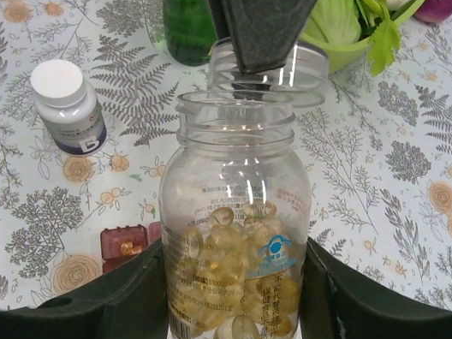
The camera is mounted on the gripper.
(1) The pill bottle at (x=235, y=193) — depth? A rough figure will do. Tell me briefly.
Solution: Somewhere near 9cm.
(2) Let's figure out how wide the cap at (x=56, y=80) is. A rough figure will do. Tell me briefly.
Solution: Maybe 4cm.
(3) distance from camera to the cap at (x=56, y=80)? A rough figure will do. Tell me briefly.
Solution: The camera is 26cm from the cap at (x=56, y=80).
